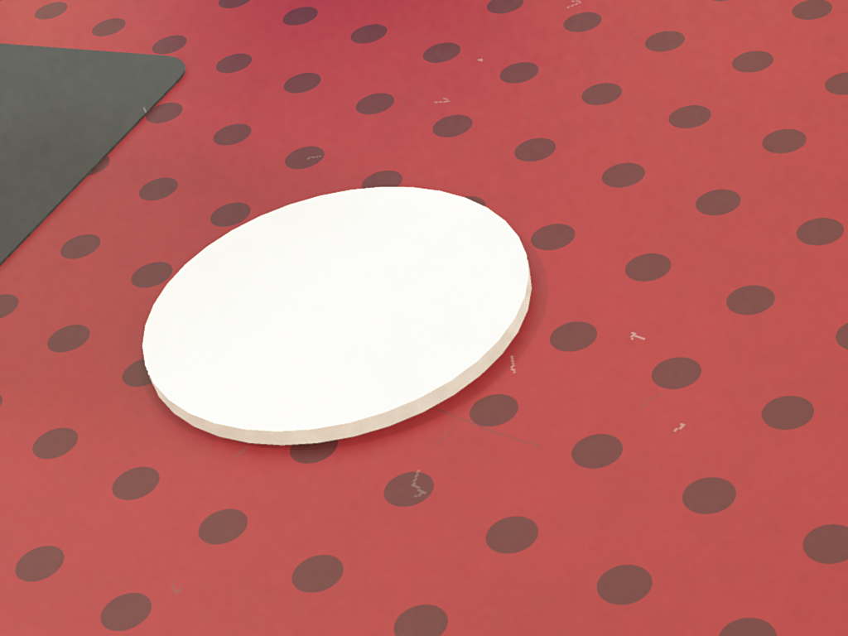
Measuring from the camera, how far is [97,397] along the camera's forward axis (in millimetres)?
471

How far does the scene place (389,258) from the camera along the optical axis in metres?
0.483

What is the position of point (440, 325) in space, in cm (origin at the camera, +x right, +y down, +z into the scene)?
(0.4, 0.2, 45.8)

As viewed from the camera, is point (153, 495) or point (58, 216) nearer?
point (153, 495)

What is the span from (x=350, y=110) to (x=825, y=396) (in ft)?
0.593

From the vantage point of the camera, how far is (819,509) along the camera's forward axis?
39.3cm

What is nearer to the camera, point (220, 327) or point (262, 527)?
point (262, 527)

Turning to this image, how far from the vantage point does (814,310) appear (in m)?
0.441

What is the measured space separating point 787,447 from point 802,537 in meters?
0.026

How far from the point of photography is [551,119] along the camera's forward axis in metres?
0.525

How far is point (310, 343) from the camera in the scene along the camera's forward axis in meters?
0.463

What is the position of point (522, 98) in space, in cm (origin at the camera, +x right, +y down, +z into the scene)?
(2.6, -5.8, 53.6)

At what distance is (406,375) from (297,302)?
0.043 metres

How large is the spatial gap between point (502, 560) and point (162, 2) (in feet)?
0.930

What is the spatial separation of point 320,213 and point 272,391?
0.068 m

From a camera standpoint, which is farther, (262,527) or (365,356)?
(365,356)

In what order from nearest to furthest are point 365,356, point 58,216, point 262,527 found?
point 262,527
point 365,356
point 58,216

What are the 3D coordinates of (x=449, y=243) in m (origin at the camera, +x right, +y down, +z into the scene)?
(0.006, -0.017, 0.483)

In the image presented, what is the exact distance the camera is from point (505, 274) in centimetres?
46.8

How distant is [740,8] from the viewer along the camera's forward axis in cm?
55.0

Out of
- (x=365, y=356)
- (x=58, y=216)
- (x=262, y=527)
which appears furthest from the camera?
(x=58, y=216)

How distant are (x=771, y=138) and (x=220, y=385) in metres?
0.148

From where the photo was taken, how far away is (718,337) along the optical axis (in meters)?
0.441
